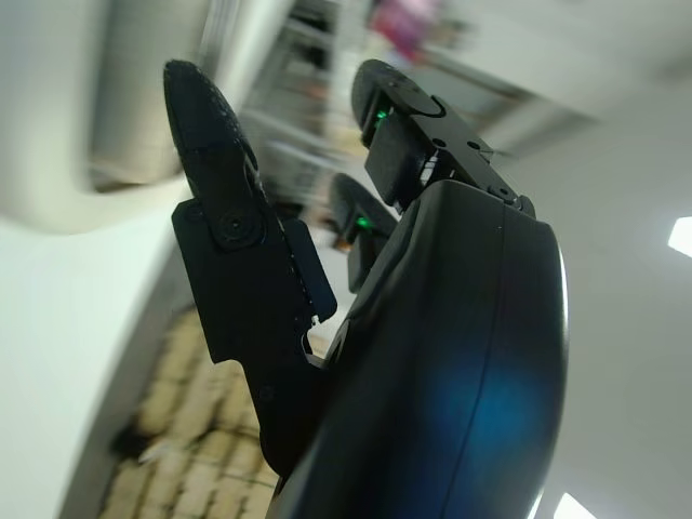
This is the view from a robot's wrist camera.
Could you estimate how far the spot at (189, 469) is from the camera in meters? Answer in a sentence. The spot at (189, 469) is at a depth of 2.85 m.
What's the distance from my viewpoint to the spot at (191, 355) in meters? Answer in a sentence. Looking through the camera, the spot at (191, 355) is about 2.95 m away.
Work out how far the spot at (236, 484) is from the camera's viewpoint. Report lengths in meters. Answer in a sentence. From the lens, the spot at (236, 484) is about 2.87 m away.
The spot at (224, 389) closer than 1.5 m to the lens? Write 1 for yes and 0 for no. 0
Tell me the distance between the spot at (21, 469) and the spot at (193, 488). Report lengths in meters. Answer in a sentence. The distance separating the spot at (21, 469) and the spot at (193, 488) is roughly 3.15 m.
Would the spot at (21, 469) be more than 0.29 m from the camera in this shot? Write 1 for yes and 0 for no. 1
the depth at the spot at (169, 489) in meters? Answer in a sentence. The spot at (169, 489) has a depth from the camera of 2.84 m.
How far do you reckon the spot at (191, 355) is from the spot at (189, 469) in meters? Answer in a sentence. Going straight from the spot at (191, 355) to the spot at (189, 469) covers 1.00 m.
